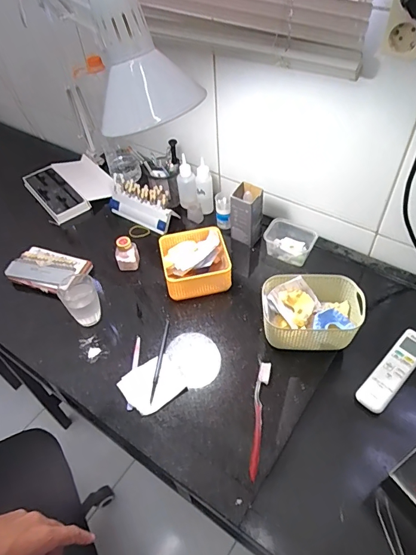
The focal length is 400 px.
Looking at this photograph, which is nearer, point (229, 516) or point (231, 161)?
point (229, 516)

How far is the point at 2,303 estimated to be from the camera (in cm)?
88.3

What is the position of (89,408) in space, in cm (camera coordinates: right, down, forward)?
(-20.2, 22.4, 68.7)

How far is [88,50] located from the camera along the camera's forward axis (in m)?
0.877

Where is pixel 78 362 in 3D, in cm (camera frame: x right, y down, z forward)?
(-24.0, 15.6, 74.5)

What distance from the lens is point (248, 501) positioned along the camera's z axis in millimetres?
586

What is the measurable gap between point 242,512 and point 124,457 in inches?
40.77

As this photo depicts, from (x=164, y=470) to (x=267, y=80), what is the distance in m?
0.758

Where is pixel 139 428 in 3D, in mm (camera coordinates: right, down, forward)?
(-111, 245, 655)

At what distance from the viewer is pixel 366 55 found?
2.034 feet

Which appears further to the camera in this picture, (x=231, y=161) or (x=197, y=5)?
(x=231, y=161)

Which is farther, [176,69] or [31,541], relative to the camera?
[176,69]

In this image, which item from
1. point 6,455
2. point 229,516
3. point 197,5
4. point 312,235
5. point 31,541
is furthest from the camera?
point 6,455

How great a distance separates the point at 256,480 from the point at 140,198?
0.669 meters

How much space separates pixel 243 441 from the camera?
63.4cm

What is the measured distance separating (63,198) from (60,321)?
379mm

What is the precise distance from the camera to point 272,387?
68.9 cm

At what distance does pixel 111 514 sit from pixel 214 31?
136.0cm

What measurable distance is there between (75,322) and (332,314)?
19.11 inches

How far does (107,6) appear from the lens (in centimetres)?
48.7

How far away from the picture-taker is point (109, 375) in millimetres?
724

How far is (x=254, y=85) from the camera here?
852 mm

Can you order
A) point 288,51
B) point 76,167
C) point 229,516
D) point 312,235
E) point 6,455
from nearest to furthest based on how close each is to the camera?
point 229,516, point 288,51, point 312,235, point 6,455, point 76,167
